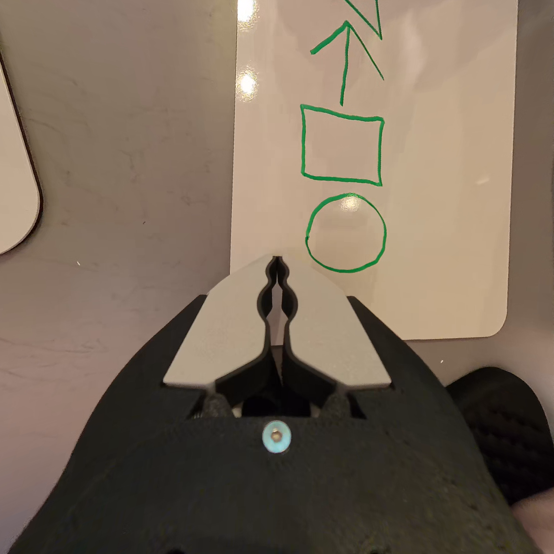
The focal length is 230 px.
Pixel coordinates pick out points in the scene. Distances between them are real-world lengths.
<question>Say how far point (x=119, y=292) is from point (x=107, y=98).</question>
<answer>0.104 metres</answer>
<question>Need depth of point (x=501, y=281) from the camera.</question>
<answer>0.195 metres</answer>
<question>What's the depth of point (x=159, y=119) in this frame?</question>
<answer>0.131 metres</answer>
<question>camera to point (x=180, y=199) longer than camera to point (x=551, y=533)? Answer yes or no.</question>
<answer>no</answer>
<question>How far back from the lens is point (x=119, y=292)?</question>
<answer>0.127 metres</answer>
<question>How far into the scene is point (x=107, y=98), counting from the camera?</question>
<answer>0.124 metres</answer>
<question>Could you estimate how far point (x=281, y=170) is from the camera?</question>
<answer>0.148 metres</answer>
